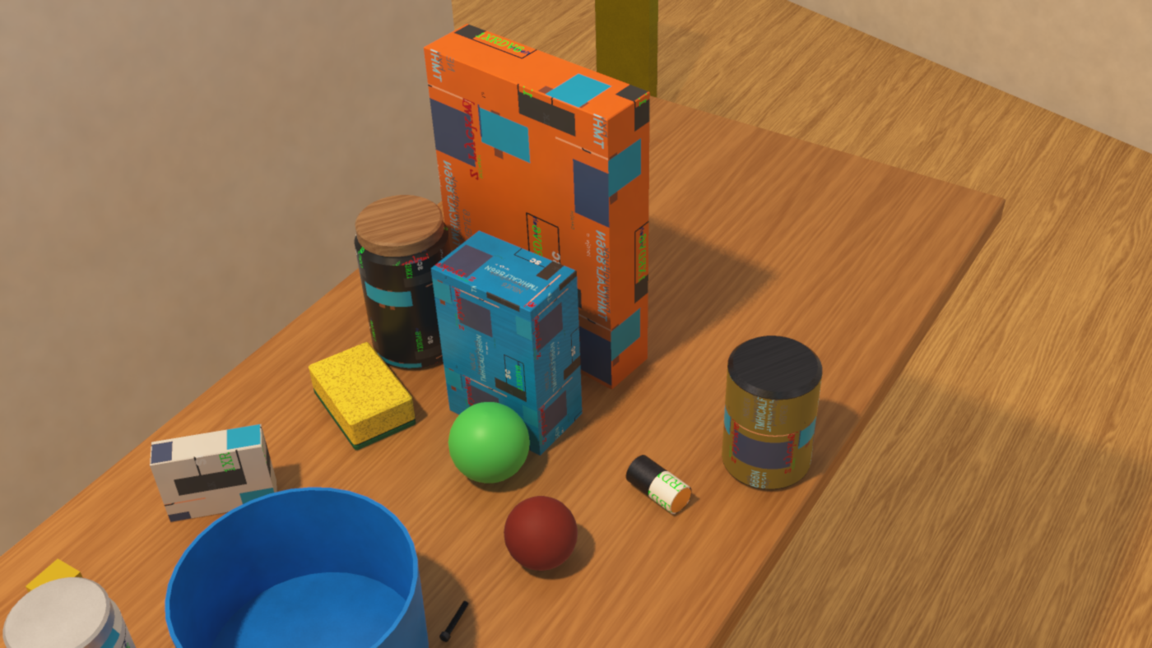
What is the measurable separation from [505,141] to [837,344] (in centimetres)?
36.8

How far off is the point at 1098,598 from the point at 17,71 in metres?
1.80

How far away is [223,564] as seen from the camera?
91.0cm

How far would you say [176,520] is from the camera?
1.02 meters

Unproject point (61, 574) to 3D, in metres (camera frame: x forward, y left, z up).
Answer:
(0.946, 0.390, -0.190)

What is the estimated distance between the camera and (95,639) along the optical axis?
2.585ft

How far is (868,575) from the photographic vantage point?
2118 millimetres

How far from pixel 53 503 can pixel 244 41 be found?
0.53 metres

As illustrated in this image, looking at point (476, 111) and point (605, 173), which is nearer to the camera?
point (605, 173)

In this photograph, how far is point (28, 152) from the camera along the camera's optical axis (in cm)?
115.6

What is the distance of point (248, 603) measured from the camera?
94.7cm

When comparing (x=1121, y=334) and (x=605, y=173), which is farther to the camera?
(x=1121, y=334)

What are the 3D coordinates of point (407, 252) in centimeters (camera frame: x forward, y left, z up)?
(106.4, 14.3, 6.1)

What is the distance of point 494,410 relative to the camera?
3.314ft

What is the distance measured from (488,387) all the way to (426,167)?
28.34 inches

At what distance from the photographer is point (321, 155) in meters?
1.51

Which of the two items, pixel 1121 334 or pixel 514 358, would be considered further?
pixel 1121 334

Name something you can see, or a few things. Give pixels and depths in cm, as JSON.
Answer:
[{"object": "jar", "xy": [401, 277], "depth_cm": 107.5}, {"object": "battery", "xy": [658, 483], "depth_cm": 100.0}]
